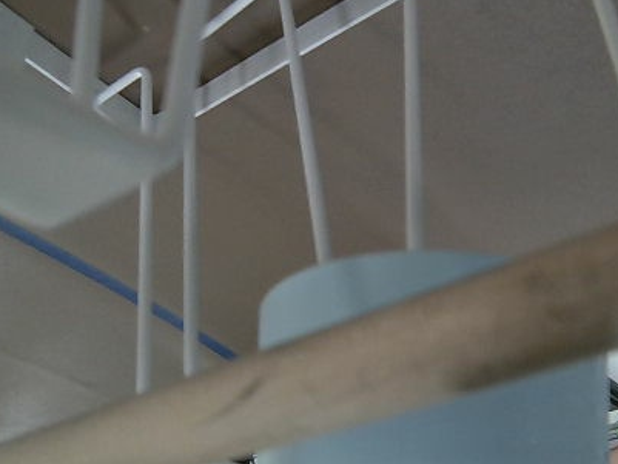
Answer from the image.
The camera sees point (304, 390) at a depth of 3.5 in.
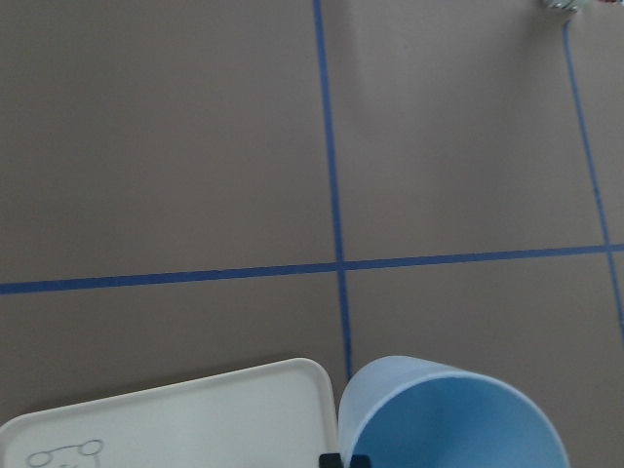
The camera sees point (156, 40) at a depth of 19.8 in.
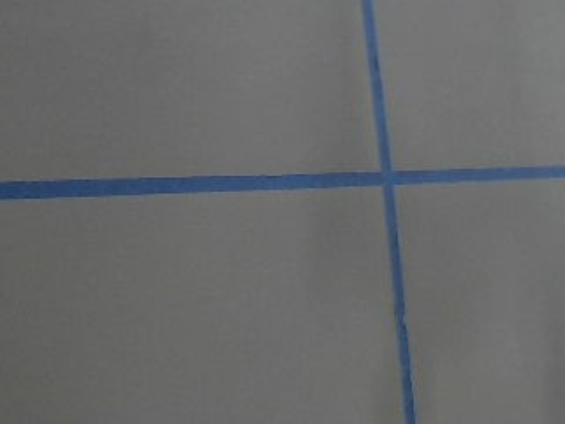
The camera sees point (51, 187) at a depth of 18.2 in.
